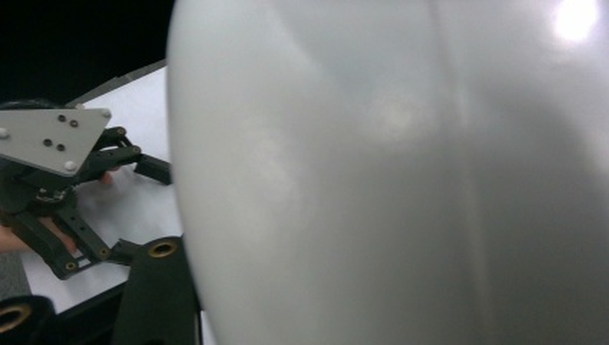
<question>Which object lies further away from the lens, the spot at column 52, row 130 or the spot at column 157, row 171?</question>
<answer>I'd go with the spot at column 157, row 171.</answer>
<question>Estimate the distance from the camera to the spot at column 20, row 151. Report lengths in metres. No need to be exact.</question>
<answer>Approximately 0.19 metres.</answer>
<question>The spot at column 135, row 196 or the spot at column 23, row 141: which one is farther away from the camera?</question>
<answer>The spot at column 135, row 196 is more distant.</answer>
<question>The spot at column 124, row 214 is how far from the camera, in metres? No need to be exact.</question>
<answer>I'd say 0.31 metres.</answer>
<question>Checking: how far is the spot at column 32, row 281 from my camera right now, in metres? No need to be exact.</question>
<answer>Its depth is about 0.27 metres.</answer>
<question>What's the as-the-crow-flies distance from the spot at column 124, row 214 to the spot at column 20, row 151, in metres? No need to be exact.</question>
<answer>I get 0.13 metres.</answer>
